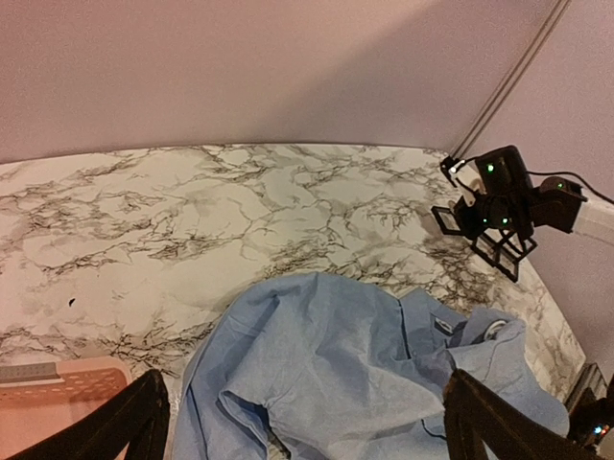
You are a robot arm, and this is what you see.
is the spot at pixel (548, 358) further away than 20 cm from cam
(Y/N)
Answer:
Y
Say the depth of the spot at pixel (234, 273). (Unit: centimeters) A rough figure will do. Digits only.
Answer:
41
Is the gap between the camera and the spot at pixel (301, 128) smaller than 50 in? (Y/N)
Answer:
Y
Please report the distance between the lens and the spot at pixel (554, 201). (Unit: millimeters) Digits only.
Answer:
364
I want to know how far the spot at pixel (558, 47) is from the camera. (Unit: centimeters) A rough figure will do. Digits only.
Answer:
58
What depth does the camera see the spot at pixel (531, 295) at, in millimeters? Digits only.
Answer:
605
